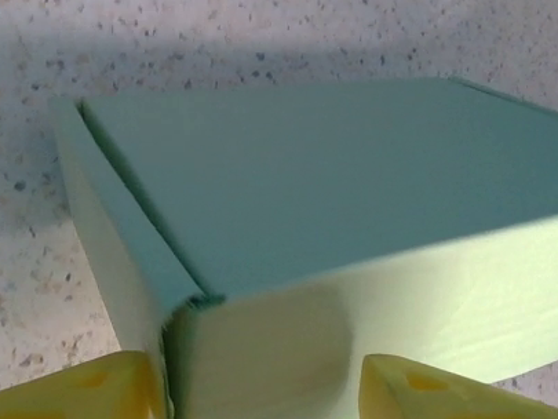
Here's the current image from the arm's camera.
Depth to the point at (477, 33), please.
Roughly 12.3 in.
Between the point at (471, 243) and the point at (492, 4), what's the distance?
Looks like 11.2 in.
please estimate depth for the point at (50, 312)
Around 6.2 in.
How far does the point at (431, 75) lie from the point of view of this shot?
About 11.1 in from the camera.
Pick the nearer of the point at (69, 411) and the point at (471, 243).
the point at (69, 411)
